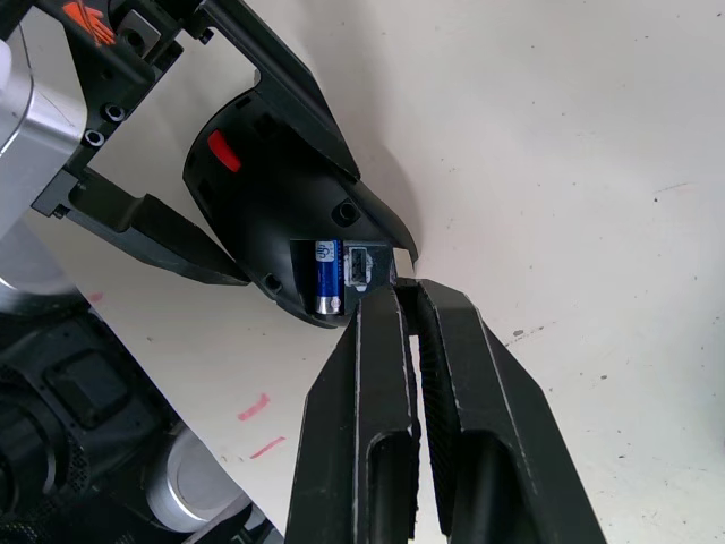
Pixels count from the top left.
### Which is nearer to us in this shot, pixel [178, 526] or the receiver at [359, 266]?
The receiver at [359, 266] is closer to the camera.

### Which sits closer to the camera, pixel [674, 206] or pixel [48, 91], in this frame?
It's pixel [48, 91].

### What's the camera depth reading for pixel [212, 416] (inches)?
9.0 in, roughly.

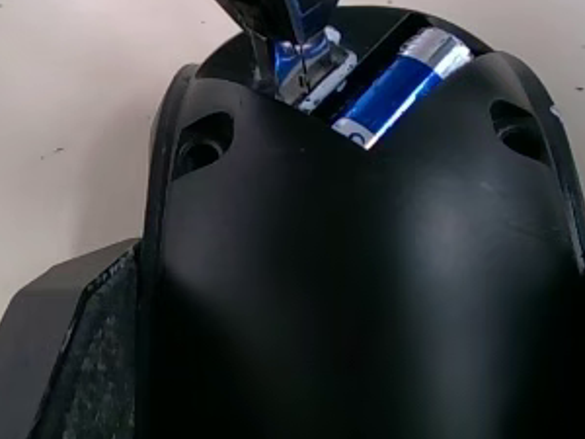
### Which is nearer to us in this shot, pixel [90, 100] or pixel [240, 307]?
Pixel [240, 307] is closer to the camera.

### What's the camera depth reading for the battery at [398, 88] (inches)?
4.0 in, roughly.

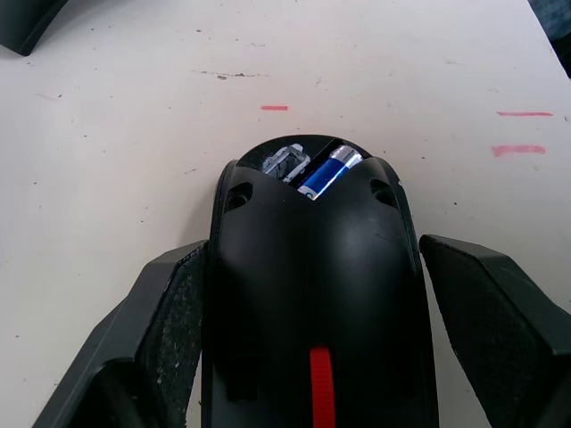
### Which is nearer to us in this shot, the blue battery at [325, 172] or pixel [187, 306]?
Pixel [187, 306] is closer to the camera.

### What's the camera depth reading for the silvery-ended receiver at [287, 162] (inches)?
4.3 in, roughly.

